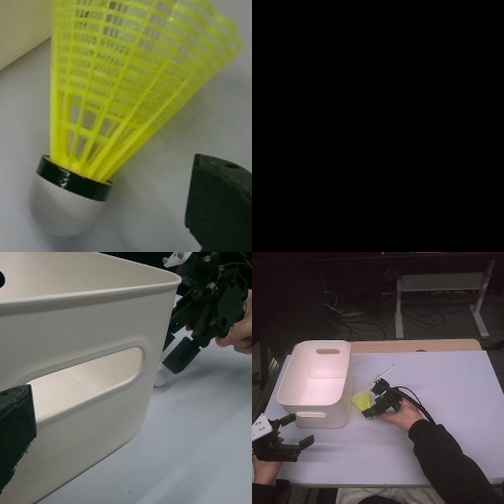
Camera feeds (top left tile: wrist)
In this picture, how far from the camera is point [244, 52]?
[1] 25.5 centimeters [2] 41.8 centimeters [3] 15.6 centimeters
3

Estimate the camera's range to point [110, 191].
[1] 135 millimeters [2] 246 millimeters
1

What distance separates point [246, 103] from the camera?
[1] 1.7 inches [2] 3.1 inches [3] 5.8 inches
3

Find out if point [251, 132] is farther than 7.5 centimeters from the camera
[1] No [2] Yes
2

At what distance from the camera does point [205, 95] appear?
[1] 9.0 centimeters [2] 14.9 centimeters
2

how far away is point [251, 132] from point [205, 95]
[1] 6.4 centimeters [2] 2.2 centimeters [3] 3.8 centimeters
2

